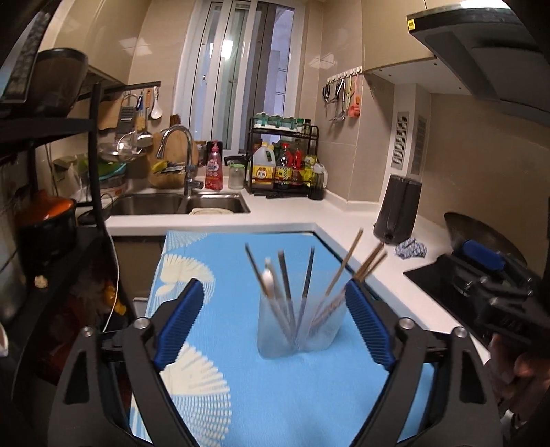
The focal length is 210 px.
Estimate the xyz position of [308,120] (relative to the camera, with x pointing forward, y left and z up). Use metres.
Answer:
(1.140, -0.195, 0.614)

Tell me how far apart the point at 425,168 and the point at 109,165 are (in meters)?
1.588

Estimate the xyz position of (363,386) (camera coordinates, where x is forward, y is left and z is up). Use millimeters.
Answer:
(259, -151, -279)

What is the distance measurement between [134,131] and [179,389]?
1.240 meters

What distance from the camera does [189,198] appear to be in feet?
3.389

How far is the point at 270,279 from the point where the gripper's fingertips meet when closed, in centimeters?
15.2

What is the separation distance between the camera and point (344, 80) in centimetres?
85.7

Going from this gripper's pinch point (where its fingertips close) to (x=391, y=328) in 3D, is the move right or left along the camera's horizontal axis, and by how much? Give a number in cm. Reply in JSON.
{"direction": "right", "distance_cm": 5.2}

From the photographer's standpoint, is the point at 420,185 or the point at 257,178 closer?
the point at 420,185

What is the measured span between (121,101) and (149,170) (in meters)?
0.490

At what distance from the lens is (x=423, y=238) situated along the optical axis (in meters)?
0.762

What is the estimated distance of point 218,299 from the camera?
44.4 cm

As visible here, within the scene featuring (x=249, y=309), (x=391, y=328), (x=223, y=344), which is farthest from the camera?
(x=249, y=309)

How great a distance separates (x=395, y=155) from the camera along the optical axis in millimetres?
889

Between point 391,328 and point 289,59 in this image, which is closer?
point 391,328

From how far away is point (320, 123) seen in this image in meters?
1.149

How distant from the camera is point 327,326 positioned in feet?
1.066

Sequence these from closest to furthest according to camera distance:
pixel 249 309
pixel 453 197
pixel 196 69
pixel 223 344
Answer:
pixel 223 344
pixel 249 309
pixel 453 197
pixel 196 69

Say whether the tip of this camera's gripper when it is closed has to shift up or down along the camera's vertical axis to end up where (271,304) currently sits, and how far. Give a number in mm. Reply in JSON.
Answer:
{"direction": "down", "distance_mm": 76}

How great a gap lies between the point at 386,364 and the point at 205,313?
408 mm

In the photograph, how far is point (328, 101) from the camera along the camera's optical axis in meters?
1.035

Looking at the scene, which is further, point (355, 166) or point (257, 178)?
point (257, 178)

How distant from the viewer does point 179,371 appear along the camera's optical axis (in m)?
0.257

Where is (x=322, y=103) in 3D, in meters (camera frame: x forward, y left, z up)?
(1.103, -0.282, 0.720)

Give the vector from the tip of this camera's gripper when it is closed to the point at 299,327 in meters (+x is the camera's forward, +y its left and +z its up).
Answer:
(0.178, -0.039, -0.131)

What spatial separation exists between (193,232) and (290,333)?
496mm

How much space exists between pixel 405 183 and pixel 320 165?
0.556m
